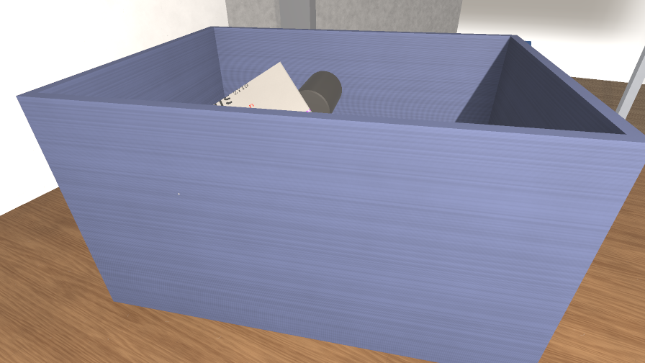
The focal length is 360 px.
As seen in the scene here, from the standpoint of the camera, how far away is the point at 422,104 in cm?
49.1

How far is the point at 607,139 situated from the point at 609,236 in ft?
1.150

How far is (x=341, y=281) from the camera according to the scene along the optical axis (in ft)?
0.944

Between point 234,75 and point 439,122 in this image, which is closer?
point 439,122

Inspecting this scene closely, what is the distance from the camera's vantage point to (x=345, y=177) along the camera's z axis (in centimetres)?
23.5

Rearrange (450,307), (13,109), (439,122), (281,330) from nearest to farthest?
(439,122) < (450,307) < (281,330) < (13,109)

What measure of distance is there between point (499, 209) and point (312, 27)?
2468 mm

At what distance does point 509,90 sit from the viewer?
1.343 feet

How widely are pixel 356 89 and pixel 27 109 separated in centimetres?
36.2

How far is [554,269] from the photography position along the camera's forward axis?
23.9cm

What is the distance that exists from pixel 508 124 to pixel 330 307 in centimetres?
27.8

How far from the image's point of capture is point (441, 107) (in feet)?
1.602

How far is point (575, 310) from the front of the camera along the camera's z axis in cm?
36.1

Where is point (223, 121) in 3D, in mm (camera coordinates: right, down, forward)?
(-64, -39, 232)

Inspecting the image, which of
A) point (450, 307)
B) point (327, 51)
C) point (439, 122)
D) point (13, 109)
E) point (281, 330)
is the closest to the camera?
point (439, 122)

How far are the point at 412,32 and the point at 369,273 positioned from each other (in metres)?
0.320

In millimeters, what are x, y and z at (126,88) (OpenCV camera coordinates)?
(-190, -90, 349)

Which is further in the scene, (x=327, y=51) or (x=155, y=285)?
(x=327, y=51)

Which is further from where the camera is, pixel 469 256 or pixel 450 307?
pixel 450 307

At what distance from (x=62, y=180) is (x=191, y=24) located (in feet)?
2.211

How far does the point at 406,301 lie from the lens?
0.284 m

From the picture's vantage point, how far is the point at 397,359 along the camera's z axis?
0.319 m

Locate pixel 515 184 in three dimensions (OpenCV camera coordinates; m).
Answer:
(0.114, 0.001, 0.213)
